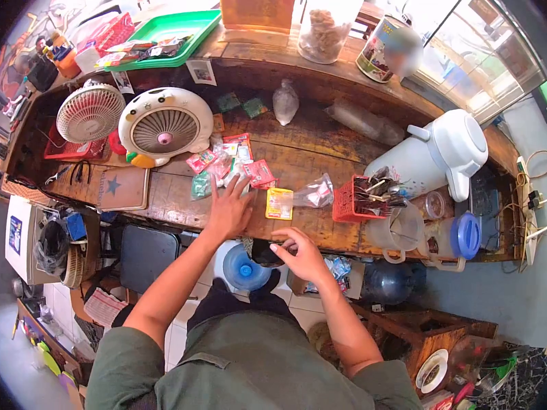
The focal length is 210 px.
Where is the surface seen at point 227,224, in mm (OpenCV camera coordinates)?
(-102, 43, 460)

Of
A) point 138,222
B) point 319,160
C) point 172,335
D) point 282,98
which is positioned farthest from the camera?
point 172,335

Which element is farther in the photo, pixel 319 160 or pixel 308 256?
pixel 319 160

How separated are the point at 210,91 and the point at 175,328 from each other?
1601mm

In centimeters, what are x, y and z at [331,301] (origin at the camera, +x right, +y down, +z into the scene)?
(11.7, 19.5, 38.3)

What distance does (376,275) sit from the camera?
1.18 metres

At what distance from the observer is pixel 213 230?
444 millimetres

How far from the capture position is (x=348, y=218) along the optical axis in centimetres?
62.8

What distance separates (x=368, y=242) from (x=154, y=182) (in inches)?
27.76

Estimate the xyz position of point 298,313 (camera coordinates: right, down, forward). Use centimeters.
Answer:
(17.2, 77.4, 134.7)

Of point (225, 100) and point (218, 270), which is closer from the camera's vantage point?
point (225, 100)

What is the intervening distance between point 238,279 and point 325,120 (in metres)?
0.95

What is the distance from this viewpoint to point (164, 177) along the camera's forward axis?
23.44 inches

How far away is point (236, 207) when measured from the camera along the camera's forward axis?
478 mm

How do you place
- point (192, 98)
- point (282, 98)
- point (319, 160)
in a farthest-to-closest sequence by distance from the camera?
1. point (319, 160)
2. point (282, 98)
3. point (192, 98)

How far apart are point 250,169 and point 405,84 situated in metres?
0.47

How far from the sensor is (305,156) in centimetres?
63.7

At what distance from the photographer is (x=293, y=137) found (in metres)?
0.65

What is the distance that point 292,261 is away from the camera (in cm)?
42.8

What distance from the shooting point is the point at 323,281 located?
40.0cm

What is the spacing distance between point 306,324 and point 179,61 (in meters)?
1.58

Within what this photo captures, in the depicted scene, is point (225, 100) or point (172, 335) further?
point (172, 335)

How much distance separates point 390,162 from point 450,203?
0.50 meters
